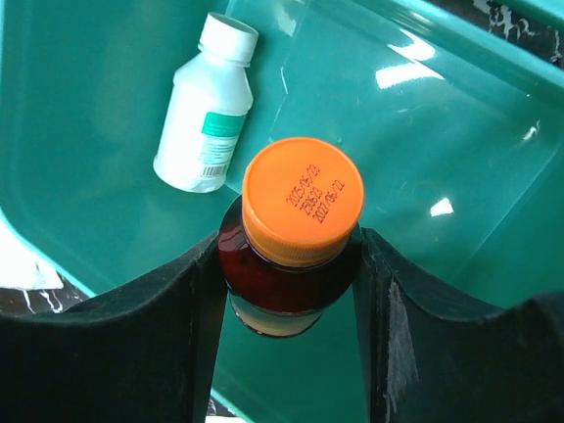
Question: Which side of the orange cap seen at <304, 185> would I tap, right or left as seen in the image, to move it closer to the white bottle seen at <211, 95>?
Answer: right

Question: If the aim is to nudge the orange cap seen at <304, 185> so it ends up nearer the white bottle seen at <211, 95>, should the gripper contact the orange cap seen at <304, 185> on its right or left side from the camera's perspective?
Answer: right

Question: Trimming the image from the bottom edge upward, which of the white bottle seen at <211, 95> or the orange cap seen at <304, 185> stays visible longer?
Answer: the white bottle

